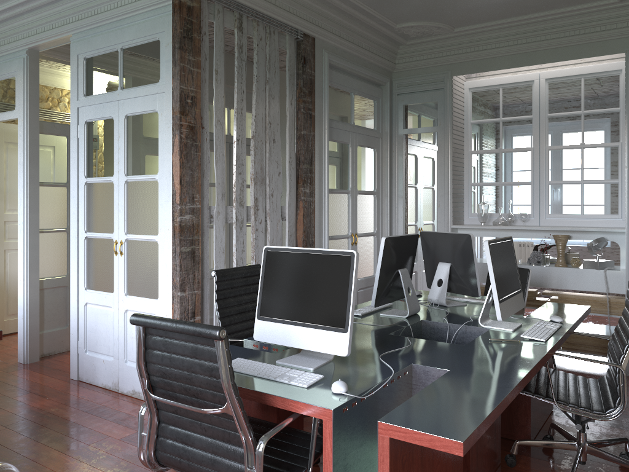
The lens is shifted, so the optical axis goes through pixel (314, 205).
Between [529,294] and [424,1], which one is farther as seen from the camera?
[529,294]

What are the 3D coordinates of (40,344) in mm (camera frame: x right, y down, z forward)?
(-2514, 1276, 4997)

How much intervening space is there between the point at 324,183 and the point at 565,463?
103 inches

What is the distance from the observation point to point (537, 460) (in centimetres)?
299

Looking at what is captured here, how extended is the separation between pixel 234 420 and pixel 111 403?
2.55m

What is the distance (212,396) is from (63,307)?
402 cm

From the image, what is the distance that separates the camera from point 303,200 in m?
4.35

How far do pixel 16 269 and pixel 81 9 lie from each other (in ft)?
10.5

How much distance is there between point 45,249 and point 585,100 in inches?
203

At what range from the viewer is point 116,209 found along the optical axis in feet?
13.4

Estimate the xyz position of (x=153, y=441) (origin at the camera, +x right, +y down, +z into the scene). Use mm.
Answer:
(-589, 862, 1987)

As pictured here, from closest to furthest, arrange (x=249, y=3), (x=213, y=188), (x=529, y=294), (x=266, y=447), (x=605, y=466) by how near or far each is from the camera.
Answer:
(x=266, y=447)
(x=605, y=466)
(x=249, y=3)
(x=529, y=294)
(x=213, y=188)

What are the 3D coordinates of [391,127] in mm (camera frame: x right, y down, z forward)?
(802, -812, 5659)

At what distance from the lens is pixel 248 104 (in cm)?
615

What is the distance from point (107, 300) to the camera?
4.14 metres

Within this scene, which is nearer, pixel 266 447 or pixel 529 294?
pixel 266 447

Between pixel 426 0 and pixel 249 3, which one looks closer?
pixel 249 3

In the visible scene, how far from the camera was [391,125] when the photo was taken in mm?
5660

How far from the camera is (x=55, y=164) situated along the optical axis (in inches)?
202

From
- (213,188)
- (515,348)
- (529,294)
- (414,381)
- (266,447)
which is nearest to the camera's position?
(266,447)

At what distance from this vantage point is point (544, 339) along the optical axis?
2656 mm

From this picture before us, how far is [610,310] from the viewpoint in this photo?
4.54 metres

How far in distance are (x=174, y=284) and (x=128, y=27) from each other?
6.45 feet
